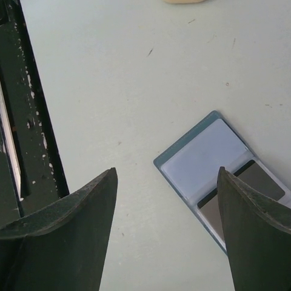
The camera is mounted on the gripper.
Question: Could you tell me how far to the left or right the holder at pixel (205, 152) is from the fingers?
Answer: About 4.7 centimeters to the right, I think.

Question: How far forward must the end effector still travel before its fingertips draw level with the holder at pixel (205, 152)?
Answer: About 11.2 centimeters, forward only.

